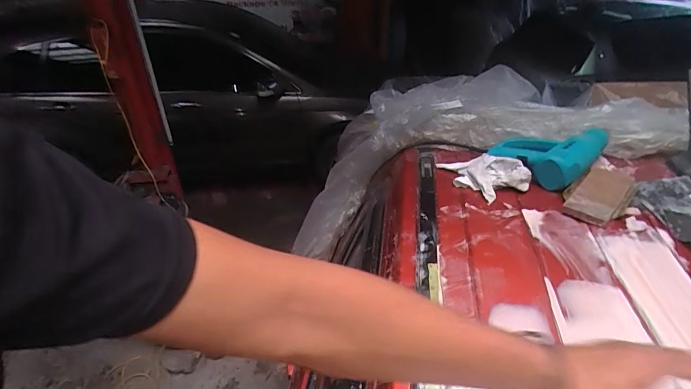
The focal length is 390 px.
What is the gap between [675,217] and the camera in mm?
713

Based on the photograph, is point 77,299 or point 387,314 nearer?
point 77,299

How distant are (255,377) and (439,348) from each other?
2267mm

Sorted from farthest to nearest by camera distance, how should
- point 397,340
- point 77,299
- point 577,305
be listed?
point 577,305
point 397,340
point 77,299

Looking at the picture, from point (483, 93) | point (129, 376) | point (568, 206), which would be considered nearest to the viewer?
point (568, 206)

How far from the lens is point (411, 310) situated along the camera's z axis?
0.977 feet

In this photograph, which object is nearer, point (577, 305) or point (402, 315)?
point (402, 315)

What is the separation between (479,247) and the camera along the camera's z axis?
685 mm

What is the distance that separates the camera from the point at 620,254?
2.116 ft

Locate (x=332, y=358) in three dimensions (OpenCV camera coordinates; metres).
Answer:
(-0.009, 0.120, 0.284)

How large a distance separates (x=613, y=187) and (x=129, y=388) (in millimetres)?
2669

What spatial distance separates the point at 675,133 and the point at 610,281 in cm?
51.0

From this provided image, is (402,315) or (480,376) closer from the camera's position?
(402,315)

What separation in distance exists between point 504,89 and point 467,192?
0.840 meters

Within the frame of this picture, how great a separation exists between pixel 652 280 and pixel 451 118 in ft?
1.781

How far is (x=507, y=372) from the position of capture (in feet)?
1.042

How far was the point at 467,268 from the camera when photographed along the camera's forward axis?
651 millimetres

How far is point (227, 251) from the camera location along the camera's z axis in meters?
0.253

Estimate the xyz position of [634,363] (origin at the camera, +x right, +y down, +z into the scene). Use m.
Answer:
(0.261, 0.152, 0.349)

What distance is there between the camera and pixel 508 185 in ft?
2.636

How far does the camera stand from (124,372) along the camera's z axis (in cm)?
237.2

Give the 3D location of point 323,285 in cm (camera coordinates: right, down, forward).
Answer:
(-1.6, 6.5, 27.9)

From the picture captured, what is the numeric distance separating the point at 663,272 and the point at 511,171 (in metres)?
0.304
